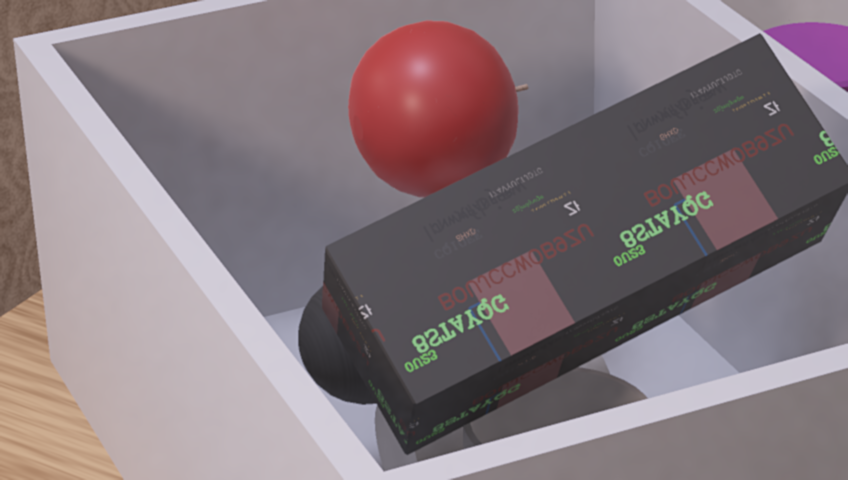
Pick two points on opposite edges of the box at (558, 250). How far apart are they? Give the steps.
Real size: about 20.4 cm
Endpoints: (351, 358), (816, 118)
Apparent size = sqrt((816 - 351)^2 + (358 - 118)^2) = 523 px
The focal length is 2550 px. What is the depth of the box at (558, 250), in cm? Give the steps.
Distance = focal length * real size / apparent size = 2550 * 20.4 / 523 = 99.5 cm
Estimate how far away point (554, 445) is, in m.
0.848
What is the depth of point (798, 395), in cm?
88.1
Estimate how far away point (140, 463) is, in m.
1.099
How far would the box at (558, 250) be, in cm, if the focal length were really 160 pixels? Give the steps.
Distance = focal length * real size / apparent size = 160 * 20.4 / 523 = 6.2 cm
